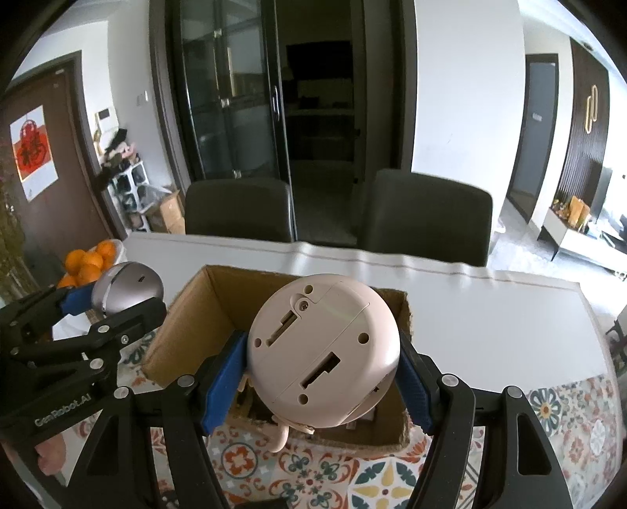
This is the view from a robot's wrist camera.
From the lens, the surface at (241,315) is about 12.4 inches away.
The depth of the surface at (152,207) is 55.9 inches.
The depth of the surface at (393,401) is 7.2 inches.
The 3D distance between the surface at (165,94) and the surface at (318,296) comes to 70.9 inches.
